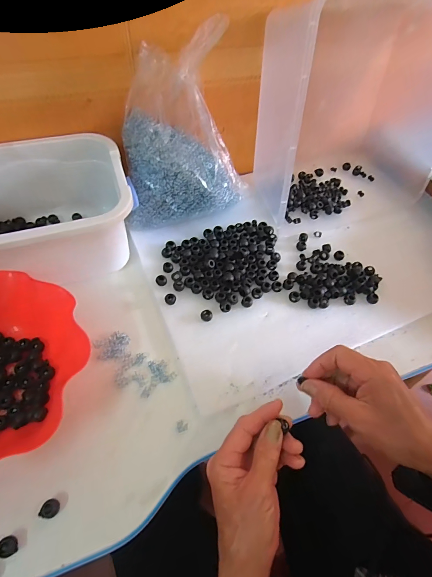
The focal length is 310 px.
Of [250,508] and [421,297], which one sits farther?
[421,297]

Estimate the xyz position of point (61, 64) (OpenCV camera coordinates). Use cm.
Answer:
(-19.5, -28.3, 39.0)

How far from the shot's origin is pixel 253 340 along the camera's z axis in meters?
0.40

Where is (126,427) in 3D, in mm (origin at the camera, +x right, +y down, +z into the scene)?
(-98, 152, 337)

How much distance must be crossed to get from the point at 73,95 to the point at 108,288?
0.26 m

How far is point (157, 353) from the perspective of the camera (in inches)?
15.20

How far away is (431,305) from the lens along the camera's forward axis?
445 millimetres

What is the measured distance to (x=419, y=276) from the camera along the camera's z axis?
466 mm

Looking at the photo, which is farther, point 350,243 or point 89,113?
point 350,243

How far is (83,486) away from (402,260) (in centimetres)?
51.5

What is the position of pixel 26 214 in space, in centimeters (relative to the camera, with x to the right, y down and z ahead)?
(-30.2, -11.8, 49.0)

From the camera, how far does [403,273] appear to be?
467 millimetres

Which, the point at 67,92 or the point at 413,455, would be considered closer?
the point at 413,455

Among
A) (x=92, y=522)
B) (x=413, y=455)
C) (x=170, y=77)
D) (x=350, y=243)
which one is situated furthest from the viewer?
(x=350, y=243)

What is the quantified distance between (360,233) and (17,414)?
541 mm

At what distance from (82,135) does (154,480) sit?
0.45 m

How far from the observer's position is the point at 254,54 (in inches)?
17.75

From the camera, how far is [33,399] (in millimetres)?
336

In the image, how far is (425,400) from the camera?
1048 millimetres

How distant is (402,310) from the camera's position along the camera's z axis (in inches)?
17.29

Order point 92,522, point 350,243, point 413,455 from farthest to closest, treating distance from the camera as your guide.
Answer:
point 350,243 > point 92,522 > point 413,455

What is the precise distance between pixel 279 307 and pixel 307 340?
5.8 cm

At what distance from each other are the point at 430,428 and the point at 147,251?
394mm
